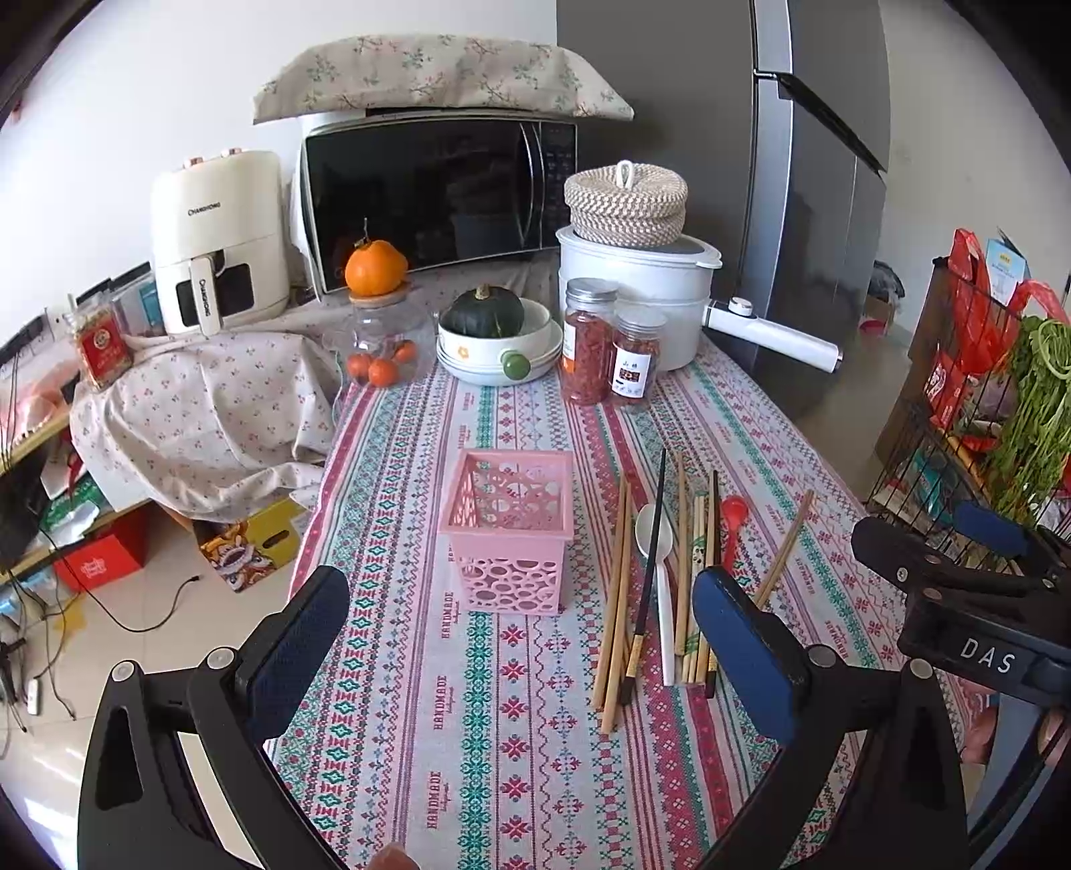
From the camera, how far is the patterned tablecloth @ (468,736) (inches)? 8.5 in
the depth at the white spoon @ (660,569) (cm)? 30.3 cm
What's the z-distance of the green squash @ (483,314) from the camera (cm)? 49.3 cm
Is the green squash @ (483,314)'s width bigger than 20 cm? no
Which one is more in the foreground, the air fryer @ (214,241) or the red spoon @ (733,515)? the red spoon
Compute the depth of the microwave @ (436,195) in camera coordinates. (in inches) 20.6 in
